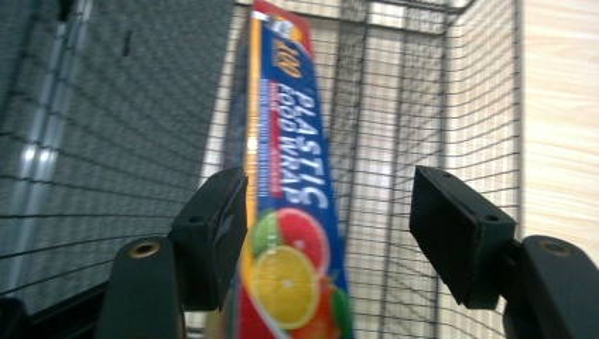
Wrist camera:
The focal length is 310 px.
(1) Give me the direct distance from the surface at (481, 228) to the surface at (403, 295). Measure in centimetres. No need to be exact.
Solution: 28cm
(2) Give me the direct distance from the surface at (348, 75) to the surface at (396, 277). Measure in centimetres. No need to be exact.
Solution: 22cm
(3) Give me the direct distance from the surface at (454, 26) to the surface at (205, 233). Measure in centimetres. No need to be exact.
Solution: 40cm
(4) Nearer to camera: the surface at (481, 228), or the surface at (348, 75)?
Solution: the surface at (481, 228)
